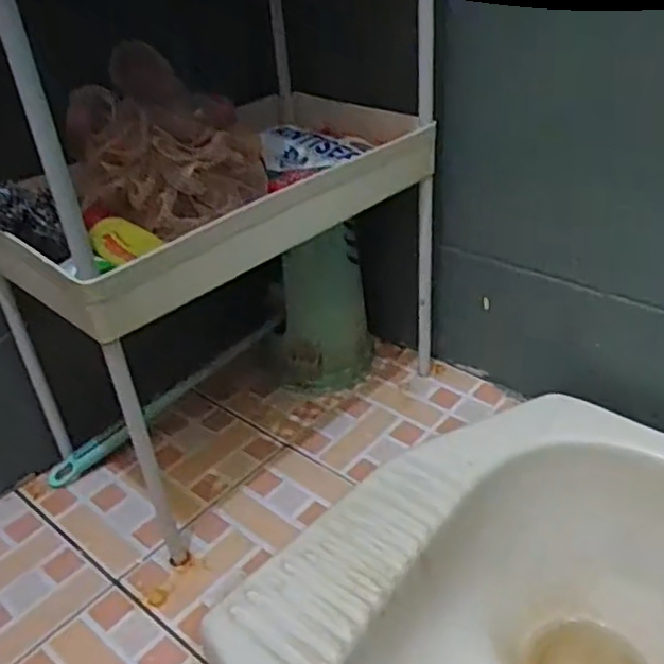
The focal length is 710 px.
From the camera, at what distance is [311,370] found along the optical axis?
0.750 m

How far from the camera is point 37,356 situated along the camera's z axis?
2.080 ft

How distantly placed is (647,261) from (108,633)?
0.590 meters

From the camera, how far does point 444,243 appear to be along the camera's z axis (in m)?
0.696

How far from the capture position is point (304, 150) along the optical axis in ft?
2.140

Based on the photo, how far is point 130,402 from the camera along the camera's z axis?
49.4 centimetres

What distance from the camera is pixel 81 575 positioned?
0.586 metres

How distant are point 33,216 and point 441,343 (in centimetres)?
42.4

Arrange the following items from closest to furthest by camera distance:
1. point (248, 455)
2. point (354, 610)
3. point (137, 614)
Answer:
point (354, 610) → point (137, 614) → point (248, 455)

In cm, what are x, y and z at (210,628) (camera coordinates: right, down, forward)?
(-8.4, 20.4, 48.7)

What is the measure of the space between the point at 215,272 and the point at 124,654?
0.290 metres

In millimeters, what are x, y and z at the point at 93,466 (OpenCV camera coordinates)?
(-231, 130, 686)

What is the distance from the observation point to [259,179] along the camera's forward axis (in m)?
0.591

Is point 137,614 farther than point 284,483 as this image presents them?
No

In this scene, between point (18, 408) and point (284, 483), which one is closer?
point (284, 483)

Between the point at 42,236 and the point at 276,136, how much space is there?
25.6 centimetres

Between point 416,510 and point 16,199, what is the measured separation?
0.376m

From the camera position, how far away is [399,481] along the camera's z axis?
1.926ft

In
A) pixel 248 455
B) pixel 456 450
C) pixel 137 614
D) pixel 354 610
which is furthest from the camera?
pixel 248 455

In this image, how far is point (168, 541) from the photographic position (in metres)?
0.601

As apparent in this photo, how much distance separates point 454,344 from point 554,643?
0.976 ft

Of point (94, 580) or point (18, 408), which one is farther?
point (18, 408)

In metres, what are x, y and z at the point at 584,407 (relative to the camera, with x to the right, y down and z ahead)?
(0.229, 0.069, 0.642)
